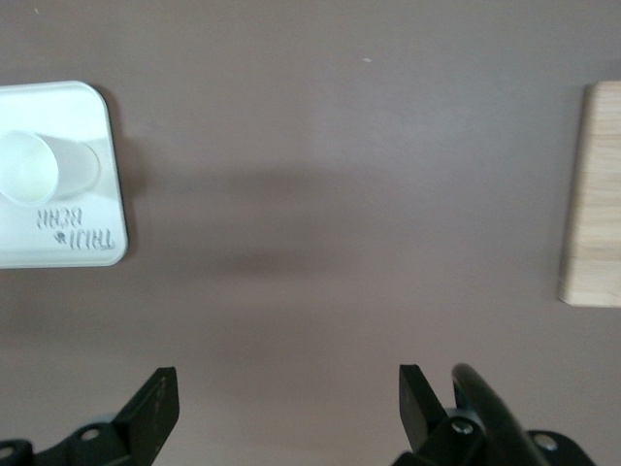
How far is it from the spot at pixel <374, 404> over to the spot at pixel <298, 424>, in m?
0.107 metres
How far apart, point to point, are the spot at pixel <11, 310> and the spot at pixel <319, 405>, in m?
0.445 metres
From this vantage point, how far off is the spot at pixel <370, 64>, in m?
0.403 metres
